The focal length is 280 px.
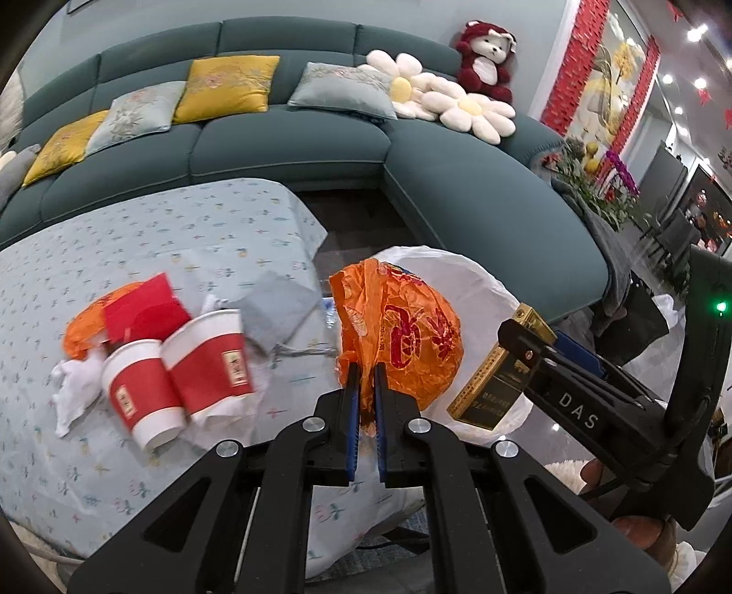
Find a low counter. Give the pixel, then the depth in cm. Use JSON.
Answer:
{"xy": [151, 238], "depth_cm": 32.7}

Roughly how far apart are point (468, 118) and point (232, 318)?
1402 millimetres

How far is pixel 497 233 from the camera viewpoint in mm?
589

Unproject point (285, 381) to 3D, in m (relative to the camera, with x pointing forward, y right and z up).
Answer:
(0.244, -0.076, -0.078)

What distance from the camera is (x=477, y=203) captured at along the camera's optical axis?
2.135 feet

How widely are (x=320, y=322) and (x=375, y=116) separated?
992 millimetres

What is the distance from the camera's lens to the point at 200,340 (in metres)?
0.188

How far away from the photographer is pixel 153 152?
0.629 m

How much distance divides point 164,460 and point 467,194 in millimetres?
783

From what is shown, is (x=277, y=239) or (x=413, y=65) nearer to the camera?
(x=277, y=239)

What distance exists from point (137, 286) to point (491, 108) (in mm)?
1632

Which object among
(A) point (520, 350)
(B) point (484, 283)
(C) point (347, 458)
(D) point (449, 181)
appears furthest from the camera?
(D) point (449, 181)

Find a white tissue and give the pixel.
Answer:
(76, 389)

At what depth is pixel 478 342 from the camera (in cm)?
40.3

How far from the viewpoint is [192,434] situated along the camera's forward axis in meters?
0.190

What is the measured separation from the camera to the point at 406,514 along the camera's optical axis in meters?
0.248

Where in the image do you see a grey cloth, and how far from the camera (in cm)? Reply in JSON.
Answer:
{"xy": [275, 306], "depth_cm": 29.3}

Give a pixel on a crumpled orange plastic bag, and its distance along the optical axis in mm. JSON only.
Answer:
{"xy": [403, 329], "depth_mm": 139}

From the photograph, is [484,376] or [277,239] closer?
[484,376]

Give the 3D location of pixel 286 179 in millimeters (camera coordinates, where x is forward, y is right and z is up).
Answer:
(868, -274, 396)

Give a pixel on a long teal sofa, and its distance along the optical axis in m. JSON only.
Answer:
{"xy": [293, 146], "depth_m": 0.797}

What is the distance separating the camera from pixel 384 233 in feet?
3.790
